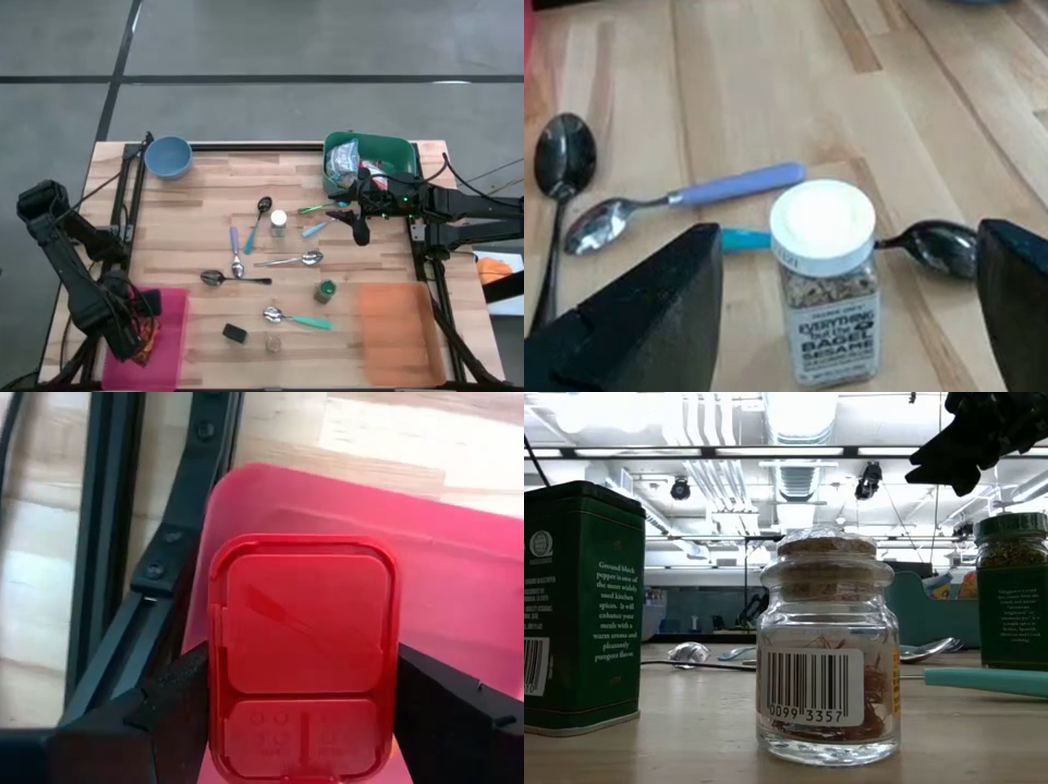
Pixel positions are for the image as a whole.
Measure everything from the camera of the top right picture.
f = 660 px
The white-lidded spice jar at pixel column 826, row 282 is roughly 4.2 cm across.
